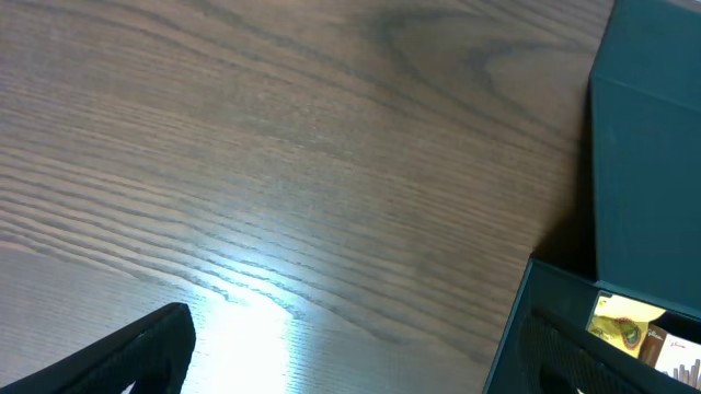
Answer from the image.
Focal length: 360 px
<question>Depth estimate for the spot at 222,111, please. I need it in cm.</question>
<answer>29.1 cm</answer>
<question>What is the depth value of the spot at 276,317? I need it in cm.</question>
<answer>30.5 cm</answer>
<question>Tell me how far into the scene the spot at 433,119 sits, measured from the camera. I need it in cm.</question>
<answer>29.9 cm</answer>
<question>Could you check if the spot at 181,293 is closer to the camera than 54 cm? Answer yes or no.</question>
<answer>yes</answer>
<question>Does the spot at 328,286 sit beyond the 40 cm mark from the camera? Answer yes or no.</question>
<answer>no</answer>
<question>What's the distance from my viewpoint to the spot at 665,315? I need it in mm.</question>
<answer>305 mm</answer>
